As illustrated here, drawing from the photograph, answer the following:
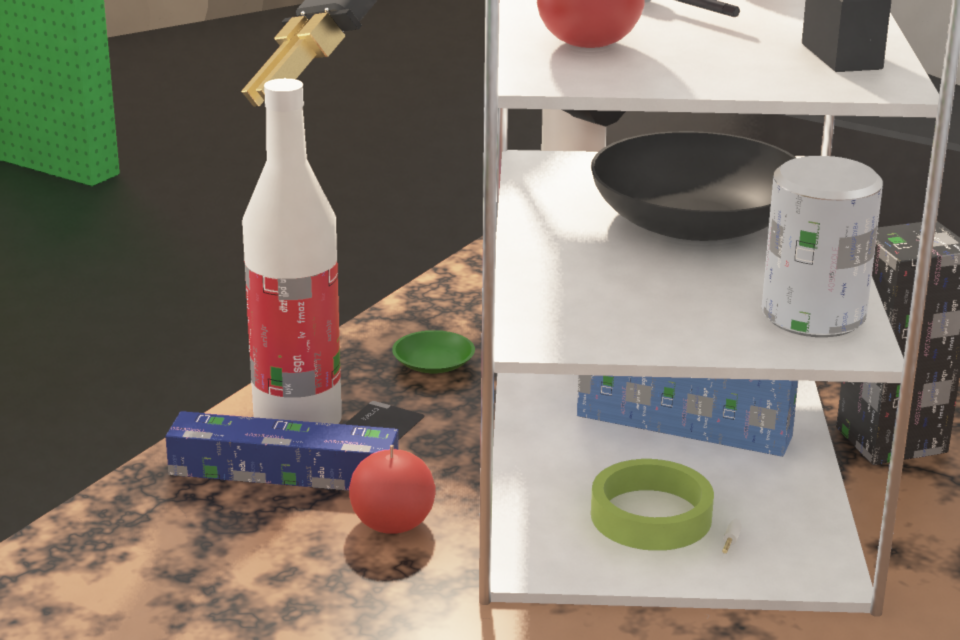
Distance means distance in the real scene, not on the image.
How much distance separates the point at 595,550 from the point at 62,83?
2.687 meters

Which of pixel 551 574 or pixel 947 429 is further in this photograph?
pixel 947 429

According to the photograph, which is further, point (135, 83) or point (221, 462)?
point (135, 83)

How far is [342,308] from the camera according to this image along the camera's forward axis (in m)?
3.278

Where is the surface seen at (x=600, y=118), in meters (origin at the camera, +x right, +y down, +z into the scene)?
(0.123, -0.205, 1.773)

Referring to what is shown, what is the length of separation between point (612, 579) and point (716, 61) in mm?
388

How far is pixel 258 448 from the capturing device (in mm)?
1397

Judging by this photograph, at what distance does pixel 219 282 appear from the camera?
132.85 inches

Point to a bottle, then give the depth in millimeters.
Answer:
[291,275], 1407 millimeters

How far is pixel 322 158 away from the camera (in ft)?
13.007

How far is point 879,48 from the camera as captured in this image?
1.140 meters

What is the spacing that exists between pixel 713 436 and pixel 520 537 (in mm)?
217

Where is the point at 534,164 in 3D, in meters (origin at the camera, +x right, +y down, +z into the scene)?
(0.047, -0.134, 1.506)

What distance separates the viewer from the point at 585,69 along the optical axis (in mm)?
1143

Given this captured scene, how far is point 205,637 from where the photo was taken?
1.229 m

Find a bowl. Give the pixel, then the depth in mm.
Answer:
(433,351), 1611 mm

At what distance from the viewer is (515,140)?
13.381 ft

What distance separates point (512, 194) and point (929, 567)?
446 mm

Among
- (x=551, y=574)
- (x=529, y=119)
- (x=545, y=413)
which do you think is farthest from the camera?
(x=529, y=119)
